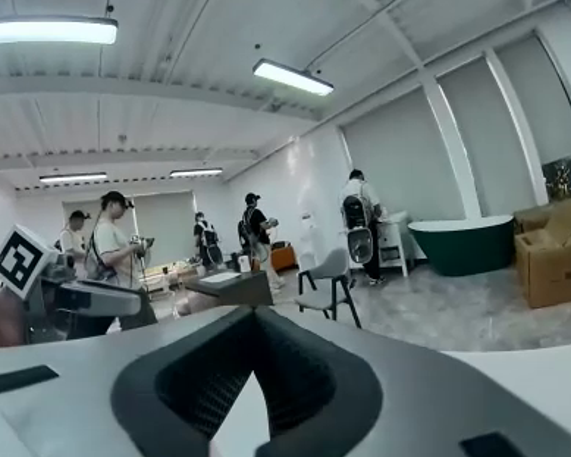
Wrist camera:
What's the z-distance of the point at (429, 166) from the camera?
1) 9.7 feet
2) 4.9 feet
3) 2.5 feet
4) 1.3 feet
1
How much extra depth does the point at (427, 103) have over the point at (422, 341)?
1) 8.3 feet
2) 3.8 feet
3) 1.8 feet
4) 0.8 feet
2
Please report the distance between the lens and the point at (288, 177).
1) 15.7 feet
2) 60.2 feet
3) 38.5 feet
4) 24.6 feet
1
